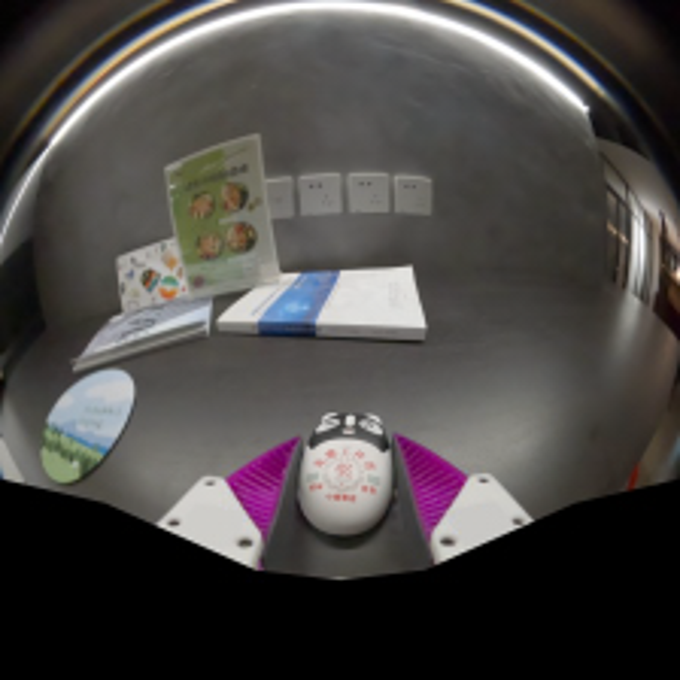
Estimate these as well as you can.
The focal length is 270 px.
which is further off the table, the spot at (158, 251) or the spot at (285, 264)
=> the spot at (158, 251)
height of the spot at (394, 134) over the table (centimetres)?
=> about 33.9 cm
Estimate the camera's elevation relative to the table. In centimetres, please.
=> about 17.2 cm
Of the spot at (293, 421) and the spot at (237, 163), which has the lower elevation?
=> the spot at (293, 421)
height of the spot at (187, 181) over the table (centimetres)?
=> about 26.7 cm
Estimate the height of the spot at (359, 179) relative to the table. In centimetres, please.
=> about 22.3 cm
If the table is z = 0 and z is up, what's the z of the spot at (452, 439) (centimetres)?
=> about 0.0 cm
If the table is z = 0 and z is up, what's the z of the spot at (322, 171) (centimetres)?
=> about 24.6 cm
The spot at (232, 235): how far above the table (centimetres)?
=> about 13.3 cm
